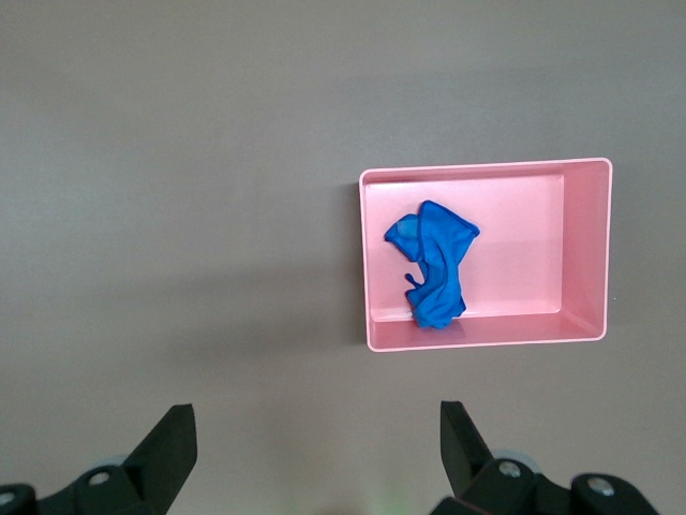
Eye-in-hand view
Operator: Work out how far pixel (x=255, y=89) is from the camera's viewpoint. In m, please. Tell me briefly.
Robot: The camera is separated from pixel (x=255, y=89) by 0.61 metres.
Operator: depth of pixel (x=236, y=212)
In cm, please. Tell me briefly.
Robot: The z-distance from the camera to pixel (x=236, y=212) is 63 centimetres.
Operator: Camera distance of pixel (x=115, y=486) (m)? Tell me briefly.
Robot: Looking through the camera, pixel (x=115, y=486) is about 0.10 metres away.
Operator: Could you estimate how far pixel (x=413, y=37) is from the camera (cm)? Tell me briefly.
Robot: Measured from the camera, pixel (x=413, y=37) is 59 centimetres away.
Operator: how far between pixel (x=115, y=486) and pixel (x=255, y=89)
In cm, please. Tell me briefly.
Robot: A string stretched from pixel (x=115, y=486) to pixel (x=255, y=89) would measure 59 centimetres.
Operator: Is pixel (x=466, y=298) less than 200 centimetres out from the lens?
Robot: yes
